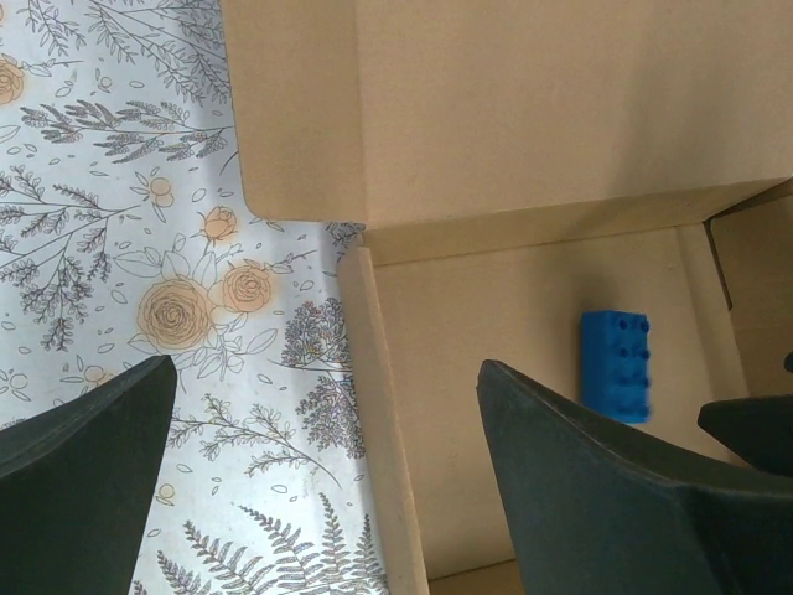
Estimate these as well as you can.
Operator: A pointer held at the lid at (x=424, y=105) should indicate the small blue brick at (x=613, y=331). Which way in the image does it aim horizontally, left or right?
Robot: right
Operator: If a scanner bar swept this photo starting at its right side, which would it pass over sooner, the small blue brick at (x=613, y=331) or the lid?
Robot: the small blue brick
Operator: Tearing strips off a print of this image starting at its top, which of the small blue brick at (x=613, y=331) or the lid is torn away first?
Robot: the lid
